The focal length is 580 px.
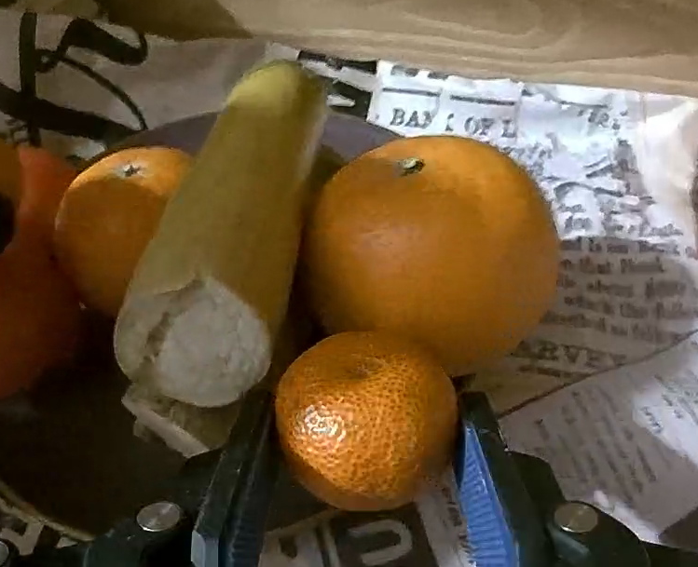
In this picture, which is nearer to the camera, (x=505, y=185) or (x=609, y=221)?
(x=505, y=185)

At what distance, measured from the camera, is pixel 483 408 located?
111 millimetres

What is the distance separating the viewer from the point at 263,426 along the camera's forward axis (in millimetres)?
106

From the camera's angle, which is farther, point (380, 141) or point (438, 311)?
point (380, 141)

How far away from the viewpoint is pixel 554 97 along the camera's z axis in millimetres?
244

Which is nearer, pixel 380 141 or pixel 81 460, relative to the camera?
pixel 81 460

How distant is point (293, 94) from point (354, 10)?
0.428ft

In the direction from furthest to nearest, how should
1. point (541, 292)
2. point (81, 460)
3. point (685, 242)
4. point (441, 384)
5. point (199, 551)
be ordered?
point (685, 242), point (81, 460), point (541, 292), point (441, 384), point (199, 551)

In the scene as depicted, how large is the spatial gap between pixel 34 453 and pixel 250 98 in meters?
0.122

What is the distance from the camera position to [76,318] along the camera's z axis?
0.162 meters

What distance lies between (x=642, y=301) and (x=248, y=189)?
0.145 meters

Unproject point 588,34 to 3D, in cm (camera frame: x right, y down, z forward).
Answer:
(10.6, -11.0, 22.4)

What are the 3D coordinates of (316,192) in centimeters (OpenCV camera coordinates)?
(-0.8, -2.3, 14.7)

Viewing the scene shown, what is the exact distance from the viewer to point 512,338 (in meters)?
0.131

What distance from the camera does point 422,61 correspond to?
0.874 feet

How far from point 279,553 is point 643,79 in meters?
0.241

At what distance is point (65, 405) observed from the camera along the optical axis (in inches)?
6.47

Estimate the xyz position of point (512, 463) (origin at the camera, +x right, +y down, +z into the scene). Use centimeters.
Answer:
(2.7, 3.0, 9.1)

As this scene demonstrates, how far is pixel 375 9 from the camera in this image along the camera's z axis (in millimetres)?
256

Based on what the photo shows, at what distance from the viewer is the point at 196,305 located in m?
0.105

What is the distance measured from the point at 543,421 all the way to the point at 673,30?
0.178m

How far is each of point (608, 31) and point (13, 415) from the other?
275 millimetres

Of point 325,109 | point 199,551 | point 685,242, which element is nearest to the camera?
point 199,551
